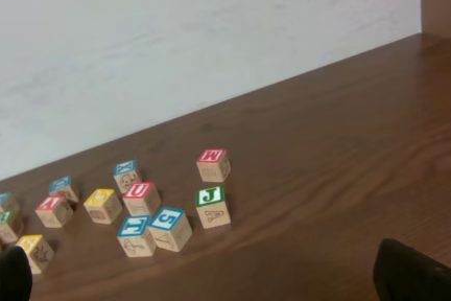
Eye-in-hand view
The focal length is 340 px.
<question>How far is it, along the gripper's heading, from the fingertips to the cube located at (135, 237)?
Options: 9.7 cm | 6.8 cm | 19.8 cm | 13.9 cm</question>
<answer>19.8 cm</answer>
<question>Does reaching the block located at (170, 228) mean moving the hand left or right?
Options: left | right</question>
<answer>left</answer>
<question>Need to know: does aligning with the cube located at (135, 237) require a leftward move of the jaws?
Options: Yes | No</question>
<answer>Yes</answer>
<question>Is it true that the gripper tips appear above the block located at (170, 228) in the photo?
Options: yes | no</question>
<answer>no</answer>
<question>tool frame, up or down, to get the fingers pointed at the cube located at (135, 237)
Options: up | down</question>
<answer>down</answer>
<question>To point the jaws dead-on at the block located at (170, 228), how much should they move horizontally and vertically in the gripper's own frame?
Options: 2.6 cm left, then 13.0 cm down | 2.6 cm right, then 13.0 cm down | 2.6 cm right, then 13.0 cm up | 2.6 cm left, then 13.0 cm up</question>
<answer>2.6 cm left, then 13.0 cm down</answer>
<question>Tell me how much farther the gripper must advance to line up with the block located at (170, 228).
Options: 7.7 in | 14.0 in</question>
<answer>7.7 in</answer>
